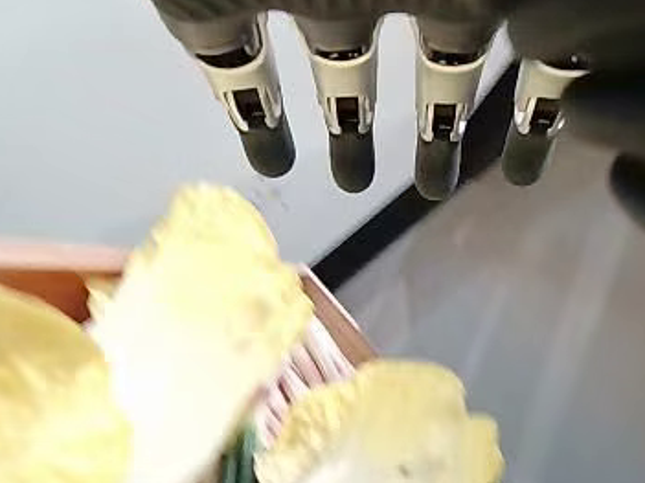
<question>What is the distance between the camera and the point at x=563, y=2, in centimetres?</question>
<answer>6.3 centimetres</answer>
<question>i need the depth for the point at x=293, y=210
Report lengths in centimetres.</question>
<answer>67.0 centimetres</answer>
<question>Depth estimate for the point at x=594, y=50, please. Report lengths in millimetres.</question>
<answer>66 millimetres</answer>
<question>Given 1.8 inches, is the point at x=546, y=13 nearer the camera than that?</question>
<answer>No</answer>
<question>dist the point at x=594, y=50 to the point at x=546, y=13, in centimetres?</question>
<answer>0.7 centimetres</answer>
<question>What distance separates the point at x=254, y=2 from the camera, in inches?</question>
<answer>3.6 inches</answer>
